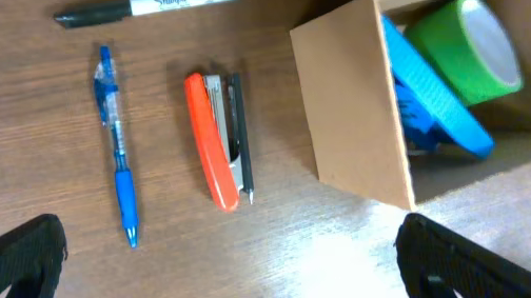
Which direction, left or right, would a camera pan that heads away from the black-capped marker pen at pixel 103,13?
=> right
Does the black-capped marker pen at pixel 103,13 fall inside the right half of the frame?
=> no
Which edge should a side-to-side scan start from, left or right, if the blue pen at pixel 105,88 is meant to come ahead of the orange stapler?
=> left
Would sliding the orange stapler a little leftward in the image bring it nearer to the blue pen at pixel 105,88?
=> yes
If the photo is trimmed a little at a time from the top, which of the orange stapler or the black-capped marker pen at pixel 103,13 gets cut off first?
=> the black-capped marker pen
If y increases upward from the bottom of the image, is the y of the orange stapler minus the y of the black-capped marker pen at pixel 103,13 negative or positive?
=> negative
